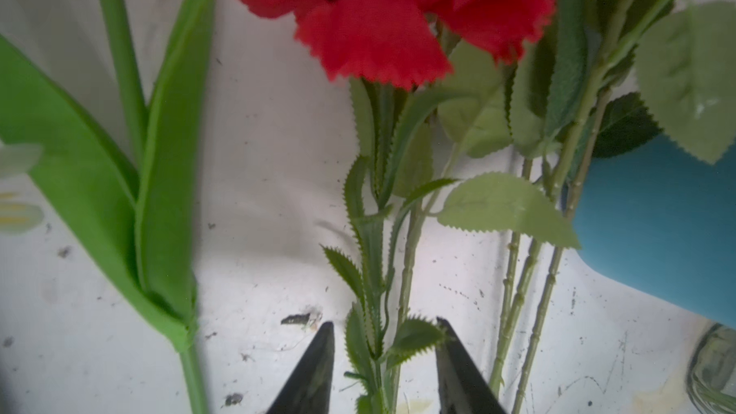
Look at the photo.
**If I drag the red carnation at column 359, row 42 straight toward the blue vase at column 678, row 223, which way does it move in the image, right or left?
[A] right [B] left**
[A] right

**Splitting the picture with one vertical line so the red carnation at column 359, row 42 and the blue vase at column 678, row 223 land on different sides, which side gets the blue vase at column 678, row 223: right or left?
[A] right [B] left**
[A] right

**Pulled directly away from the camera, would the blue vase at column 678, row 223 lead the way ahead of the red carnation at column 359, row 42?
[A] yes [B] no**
[A] yes

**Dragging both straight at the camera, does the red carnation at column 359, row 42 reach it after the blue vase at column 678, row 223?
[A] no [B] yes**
[A] no

